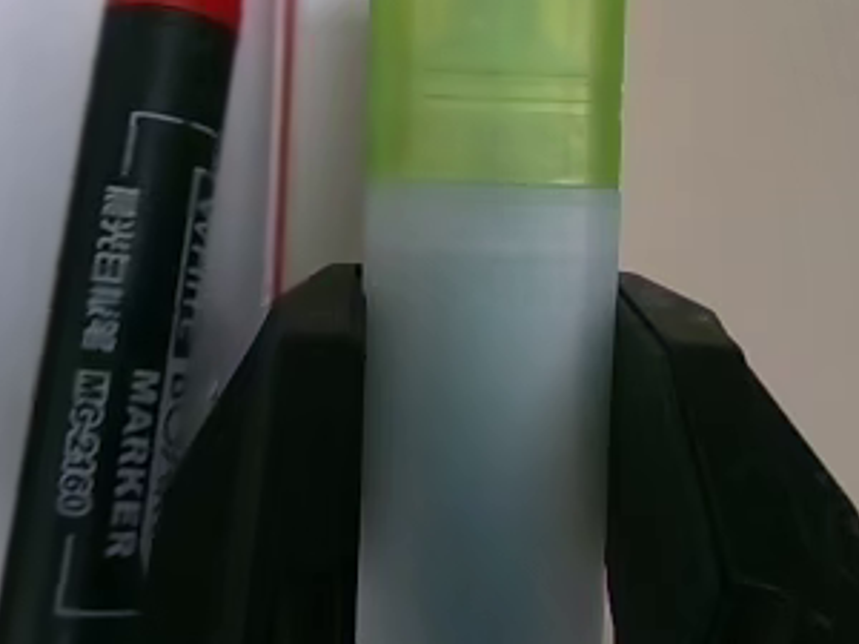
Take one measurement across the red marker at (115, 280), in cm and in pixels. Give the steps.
Physical size ≈ 1.7 cm
Edges: (59, 271), (195, 295)
Size in the image = √((195 - 59)² + (295 - 271)²) = 138 px
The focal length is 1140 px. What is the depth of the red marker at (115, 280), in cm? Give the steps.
Distance = focal length × physical size / size in the image = 1140 × 1.7 / 138 = 14.0 cm
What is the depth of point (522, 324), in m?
0.108
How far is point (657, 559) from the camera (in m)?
0.093
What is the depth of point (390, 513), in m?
0.108
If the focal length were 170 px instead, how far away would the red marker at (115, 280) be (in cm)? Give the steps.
Distance = focal length × physical size / size in the image = 170 × 1.7 / 138 = 2.1 cm
